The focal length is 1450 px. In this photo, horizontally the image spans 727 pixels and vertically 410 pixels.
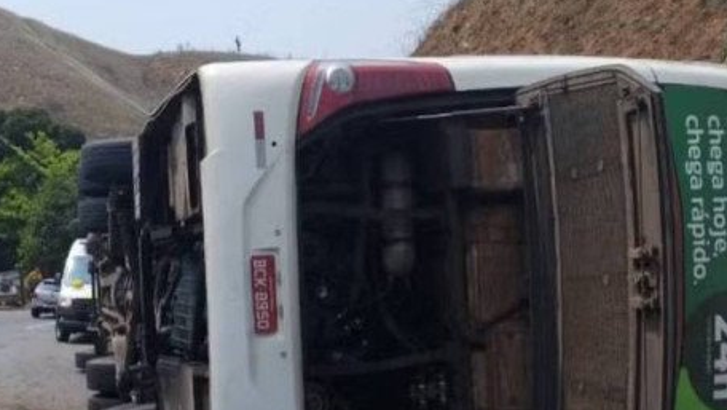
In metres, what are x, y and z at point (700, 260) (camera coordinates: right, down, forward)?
(1.37, 0.23, 5.89)

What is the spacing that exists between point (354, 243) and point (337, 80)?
36.8 inches

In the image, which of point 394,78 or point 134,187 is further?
point 134,187

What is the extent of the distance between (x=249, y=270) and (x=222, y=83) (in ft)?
2.75

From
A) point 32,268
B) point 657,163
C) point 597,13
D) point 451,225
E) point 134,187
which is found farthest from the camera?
point 32,268

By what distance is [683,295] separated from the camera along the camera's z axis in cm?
574

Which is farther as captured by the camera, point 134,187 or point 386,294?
point 134,187

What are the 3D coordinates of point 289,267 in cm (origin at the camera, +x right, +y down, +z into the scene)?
(-32, 27, 621)

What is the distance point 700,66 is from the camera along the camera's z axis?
6566 millimetres

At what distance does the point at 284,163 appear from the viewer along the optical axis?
20.5 feet

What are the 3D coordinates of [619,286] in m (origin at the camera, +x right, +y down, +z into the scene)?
(1.06, 0.34, 5.99)

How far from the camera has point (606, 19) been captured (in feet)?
61.3

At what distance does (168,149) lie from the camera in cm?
846

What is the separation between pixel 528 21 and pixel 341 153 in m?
14.2

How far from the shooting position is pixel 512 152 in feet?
22.1

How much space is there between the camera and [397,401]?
7.02 metres

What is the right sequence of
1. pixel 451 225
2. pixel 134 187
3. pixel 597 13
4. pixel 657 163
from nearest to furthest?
pixel 657 163
pixel 451 225
pixel 134 187
pixel 597 13

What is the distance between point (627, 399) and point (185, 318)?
8.58 feet

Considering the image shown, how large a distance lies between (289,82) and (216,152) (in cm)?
45

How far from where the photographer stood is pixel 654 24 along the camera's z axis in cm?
1742

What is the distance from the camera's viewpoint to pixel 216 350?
6200 millimetres

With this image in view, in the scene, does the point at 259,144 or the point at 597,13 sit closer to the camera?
the point at 259,144

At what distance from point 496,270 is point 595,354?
0.78 metres
